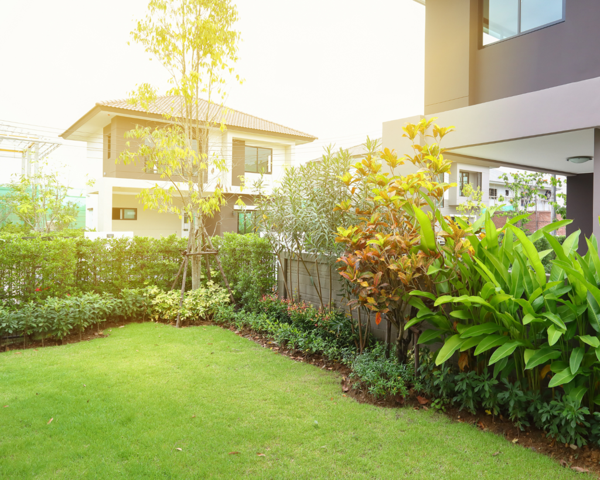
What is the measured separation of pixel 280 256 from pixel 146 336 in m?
2.58

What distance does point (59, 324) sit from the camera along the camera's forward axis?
19.5 ft

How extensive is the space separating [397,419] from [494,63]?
18.9 ft

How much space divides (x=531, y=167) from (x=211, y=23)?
25.7ft

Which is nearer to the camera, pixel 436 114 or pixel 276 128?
pixel 436 114

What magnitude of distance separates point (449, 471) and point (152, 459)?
2.19 metres

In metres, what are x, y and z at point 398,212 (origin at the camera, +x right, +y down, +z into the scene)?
(1.10, -0.31, 4.43)

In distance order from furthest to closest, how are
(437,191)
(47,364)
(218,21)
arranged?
(218,21), (47,364), (437,191)

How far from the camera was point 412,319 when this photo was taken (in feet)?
12.5

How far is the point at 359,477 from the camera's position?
9.14ft

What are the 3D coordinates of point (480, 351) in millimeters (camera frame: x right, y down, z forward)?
(1494, 923, 3281)

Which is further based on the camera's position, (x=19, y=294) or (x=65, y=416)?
(x=19, y=294)

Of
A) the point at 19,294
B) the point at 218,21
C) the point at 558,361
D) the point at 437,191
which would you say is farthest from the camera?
the point at 218,21

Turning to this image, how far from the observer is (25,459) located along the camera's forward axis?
2.94 metres

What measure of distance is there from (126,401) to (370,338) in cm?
296

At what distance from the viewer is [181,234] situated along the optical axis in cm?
2103

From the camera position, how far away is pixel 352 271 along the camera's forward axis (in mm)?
4238

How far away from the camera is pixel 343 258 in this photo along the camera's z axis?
433 centimetres

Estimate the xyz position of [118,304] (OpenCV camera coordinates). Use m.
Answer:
(-3.21, 1.14, 6.99)

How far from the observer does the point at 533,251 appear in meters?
3.24

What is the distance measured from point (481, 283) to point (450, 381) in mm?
978

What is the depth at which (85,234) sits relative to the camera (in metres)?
16.4

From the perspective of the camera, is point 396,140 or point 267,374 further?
point 396,140
